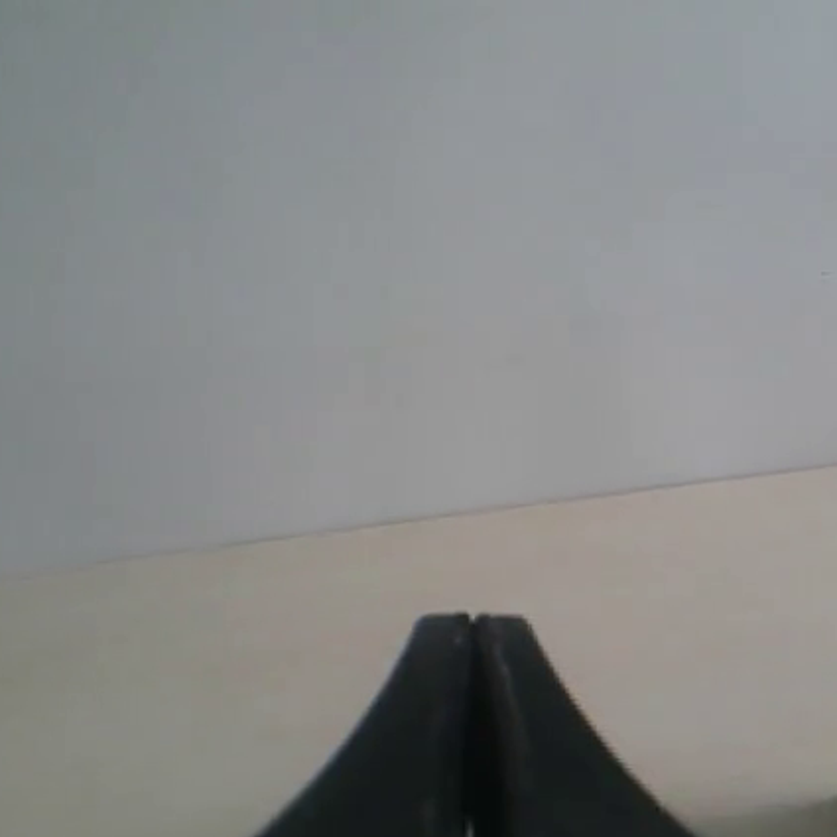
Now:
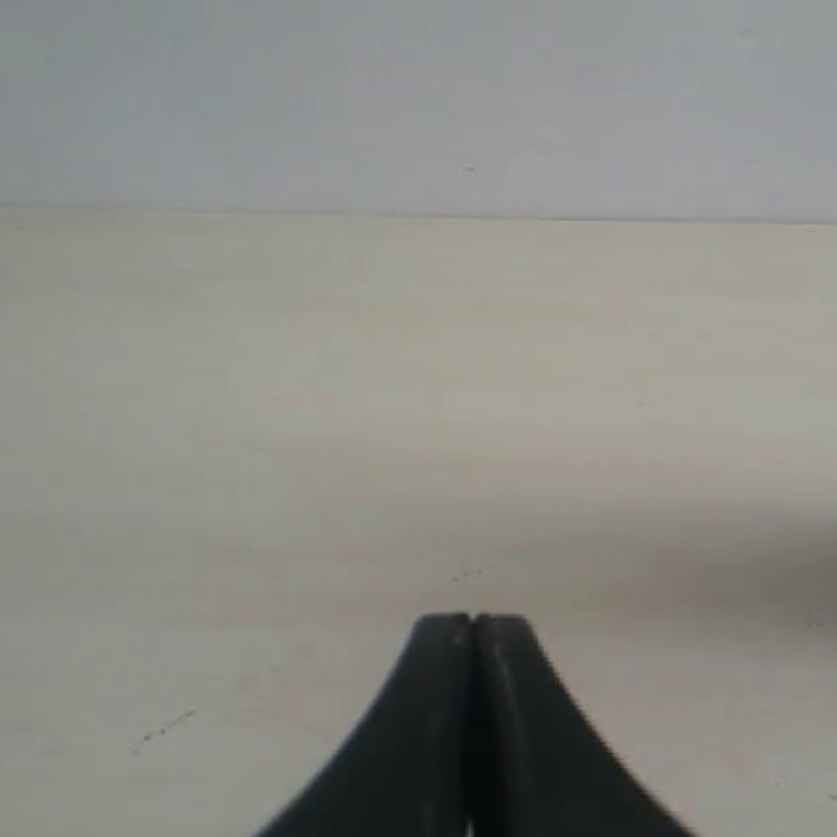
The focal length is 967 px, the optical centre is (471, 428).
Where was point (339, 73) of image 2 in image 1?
[162, 438]
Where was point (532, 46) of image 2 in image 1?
[334, 394]
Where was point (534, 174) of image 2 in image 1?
[353, 492]
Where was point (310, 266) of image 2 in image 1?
[153, 621]
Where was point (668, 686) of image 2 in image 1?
out of view
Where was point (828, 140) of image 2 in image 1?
[597, 432]
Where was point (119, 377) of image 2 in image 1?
out of view
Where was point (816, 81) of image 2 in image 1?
[577, 390]
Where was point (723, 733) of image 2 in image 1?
out of view
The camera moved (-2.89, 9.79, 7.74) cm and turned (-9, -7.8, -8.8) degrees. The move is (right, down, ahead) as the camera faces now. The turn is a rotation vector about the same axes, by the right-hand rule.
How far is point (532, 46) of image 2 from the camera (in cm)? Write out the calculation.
In image 1: (334, 394)
Lens distortion: small
Without the rotation = (334, 394) rotated by (9, 7.8, 8.8) degrees = (484, 230)
Parallax in y = 230 - 46 = 184 px
Pixels from centre = 230 - 428 = -198 px
Depth = (focal length * move down - pixels from centre * move ahead) / parallax = (967 * 9.79 - (-198) * 7.74) / 184 = (9466.93 - (-1532.52)) / 184 = 10999.45 / 184 = 59.8 cm
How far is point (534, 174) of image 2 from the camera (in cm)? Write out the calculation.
In image 1: (353, 492)
Lens distortion: small
Without the rotation = (353, 492) rotated by (9, 7.8, 8.8) degrees = (488, 332)
Parallax in y = 332 - 174 = 158 px
Pixels from centre = 332 - 428 = -96 px
Depth = (focal length * move down - pixels from centre * move ahead) / parallax = (967 * 9.79 - (-96) * 7.74) / 158 = (9466.93 - (-743.04)) / 158 = 10209.97 / 158 = 64.6 cm
